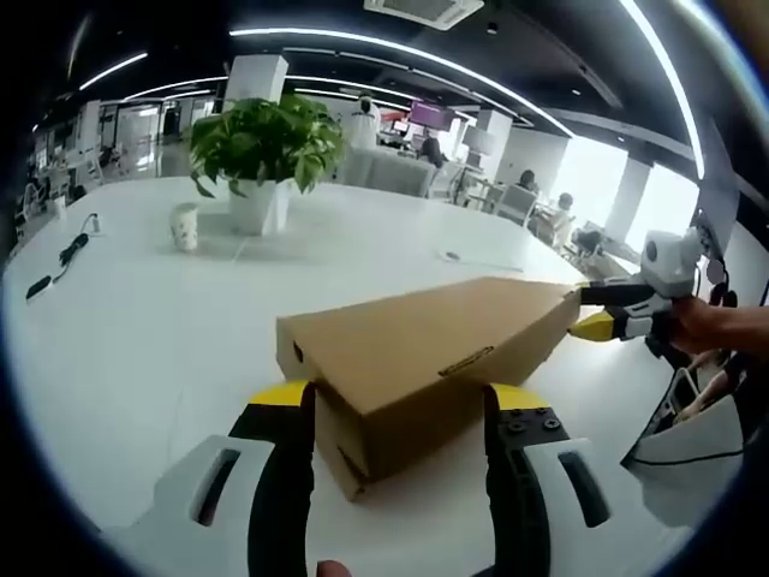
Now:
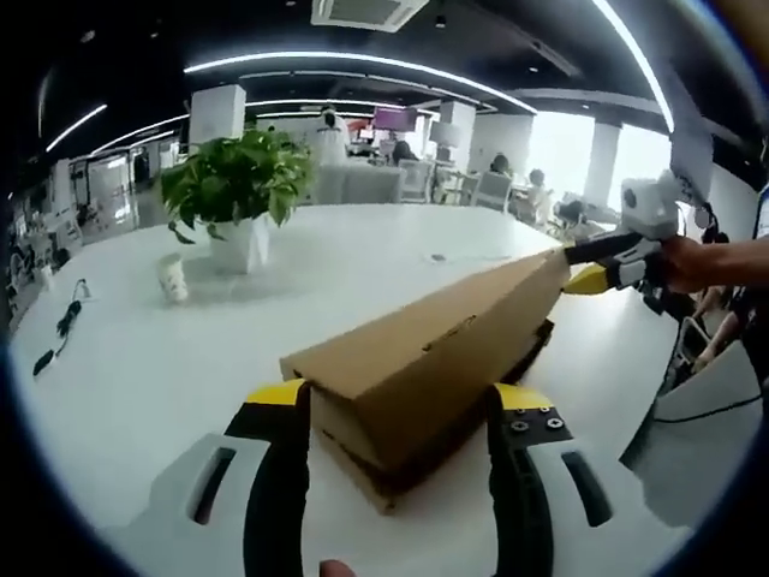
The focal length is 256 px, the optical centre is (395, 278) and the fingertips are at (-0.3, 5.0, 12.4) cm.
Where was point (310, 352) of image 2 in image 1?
[311, 322]
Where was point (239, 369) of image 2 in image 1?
[237, 326]
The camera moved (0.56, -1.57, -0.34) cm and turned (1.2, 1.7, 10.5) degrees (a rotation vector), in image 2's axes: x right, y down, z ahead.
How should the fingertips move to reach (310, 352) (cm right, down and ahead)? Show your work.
Match in image 1: (311, 322)
Lens distortion: too large to triangulate
Depth ≈ 15.7 cm
Right of the camera ≈ -5.6 cm
Down from the camera ≈ 4.8 cm
From the fingertips = (right, down, depth) - fingertips = (-5.6, 4.8, 15.7) - (-0.3, 5.0, 12.4) = (-5.3, -0.2, 3.3) cm
Between the fingers? no
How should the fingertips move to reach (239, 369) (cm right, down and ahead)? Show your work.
Match in image 1: (237, 326)
Lens distortion: too large to triangulate
Depth ≈ 28.0 cm
Right of the camera ≈ -20.9 cm
Down from the camera ≈ 12.2 cm
From the fingertips = (right, down, depth) - fingertips = (-20.9, 12.2, 28.0) - (-0.3, 5.0, 12.4) = (-20.6, 7.2, 15.6) cm
Between the fingers? no
